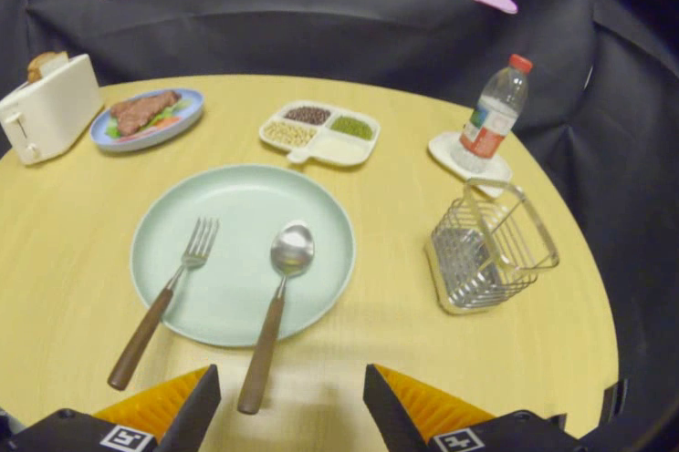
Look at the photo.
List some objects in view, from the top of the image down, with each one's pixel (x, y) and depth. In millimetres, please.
- plastic water bottle: [503, 98]; 277 mm
- cooked steak: [131, 116]; 382 mm
- blue oval plate: [179, 118]; 413 mm
- white divided dish: [328, 146]; 387 mm
- white divided dish: [441, 147]; 425 mm
- fork with brown handle: [197, 251]; 268 mm
- spoon with brown handle: [292, 251]; 264 mm
- light green plate: [224, 302]; 240 mm

